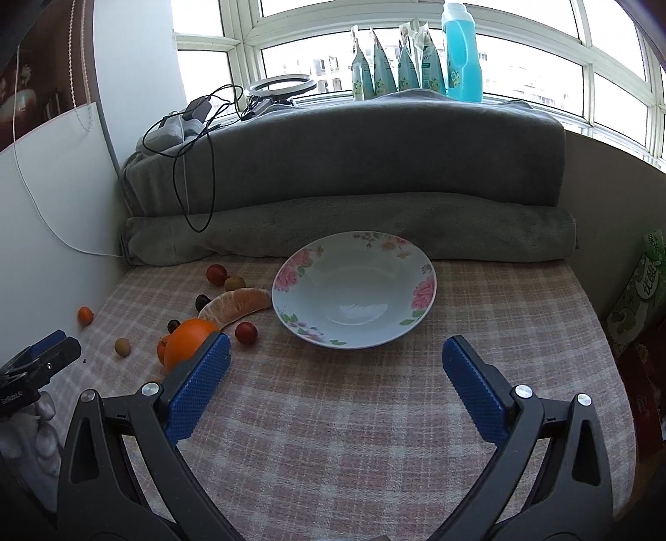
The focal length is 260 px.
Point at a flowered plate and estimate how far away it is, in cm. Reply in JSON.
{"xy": [354, 290], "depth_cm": 29.7}
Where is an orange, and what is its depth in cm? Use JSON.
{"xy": [190, 335], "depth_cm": 21.3}
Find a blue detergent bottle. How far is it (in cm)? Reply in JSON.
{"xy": [463, 66], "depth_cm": 40.4}
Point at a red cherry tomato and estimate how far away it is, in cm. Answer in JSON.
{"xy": [246, 331], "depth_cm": 25.5}
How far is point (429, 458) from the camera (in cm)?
14.4
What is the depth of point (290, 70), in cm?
86.9
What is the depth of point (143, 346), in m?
0.269
